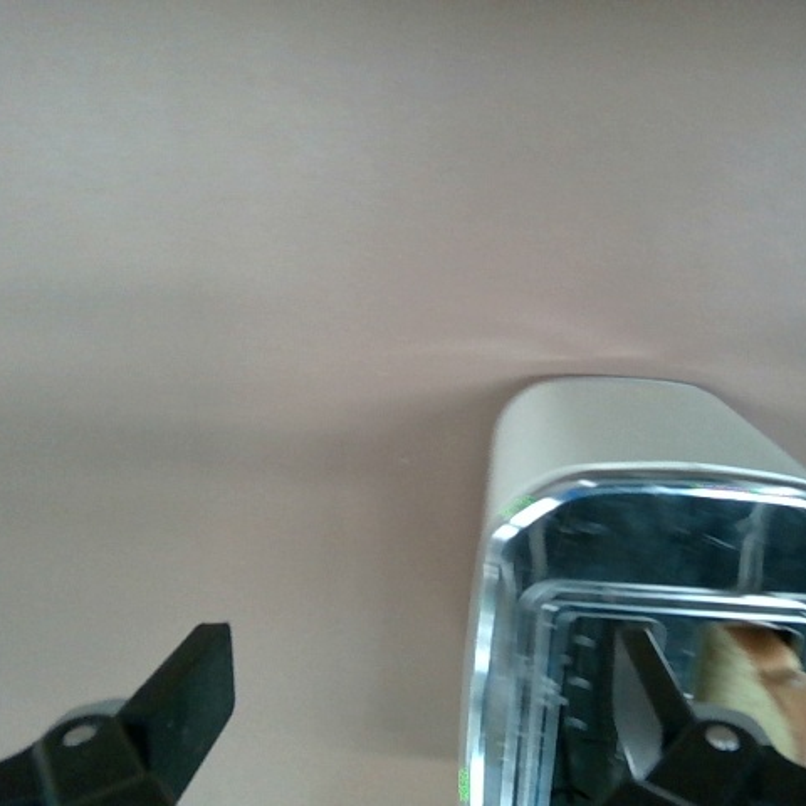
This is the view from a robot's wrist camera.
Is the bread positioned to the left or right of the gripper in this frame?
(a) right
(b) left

(a)

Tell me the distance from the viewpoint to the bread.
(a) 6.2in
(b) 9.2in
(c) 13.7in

(b)

